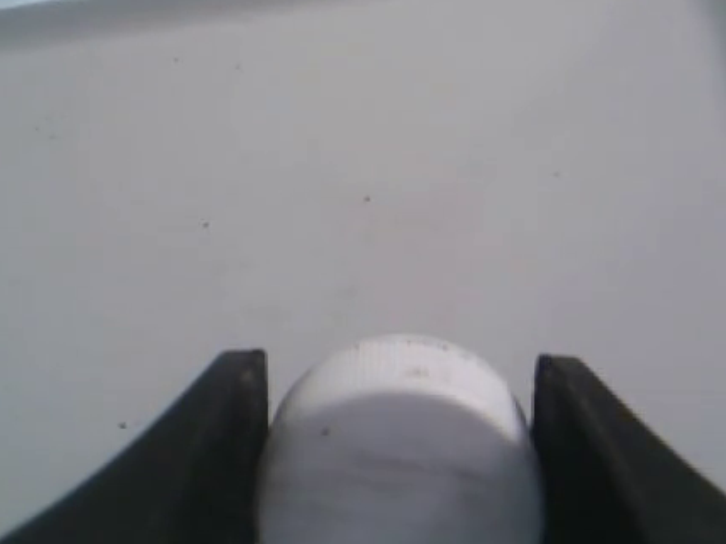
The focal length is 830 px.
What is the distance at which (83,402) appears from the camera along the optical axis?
18.3 centimetres

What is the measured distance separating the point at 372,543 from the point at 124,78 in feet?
0.48

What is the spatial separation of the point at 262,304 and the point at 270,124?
0.04 m

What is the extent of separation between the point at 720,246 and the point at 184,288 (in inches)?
4.68

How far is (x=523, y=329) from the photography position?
0.18 m

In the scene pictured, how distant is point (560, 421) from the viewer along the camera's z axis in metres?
0.10

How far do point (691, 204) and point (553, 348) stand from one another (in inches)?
1.79

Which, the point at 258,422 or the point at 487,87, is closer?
the point at 258,422

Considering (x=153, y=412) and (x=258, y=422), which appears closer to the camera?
(x=258, y=422)

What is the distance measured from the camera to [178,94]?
191 mm

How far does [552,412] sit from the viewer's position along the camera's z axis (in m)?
0.11

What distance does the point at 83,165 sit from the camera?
190 mm

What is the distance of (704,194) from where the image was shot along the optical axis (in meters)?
0.19

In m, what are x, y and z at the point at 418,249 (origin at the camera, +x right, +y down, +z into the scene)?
(0.012, -0.005, 0.186)

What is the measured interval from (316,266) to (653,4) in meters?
0.10

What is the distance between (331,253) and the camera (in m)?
0.19

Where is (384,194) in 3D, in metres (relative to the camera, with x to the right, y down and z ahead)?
(0.005, -0.018, 0.188)

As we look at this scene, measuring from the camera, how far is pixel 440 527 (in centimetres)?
7.7

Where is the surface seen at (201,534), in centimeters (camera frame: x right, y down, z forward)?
(-1.6, 2.5, 8.5)

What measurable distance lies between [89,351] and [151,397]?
1.7cm
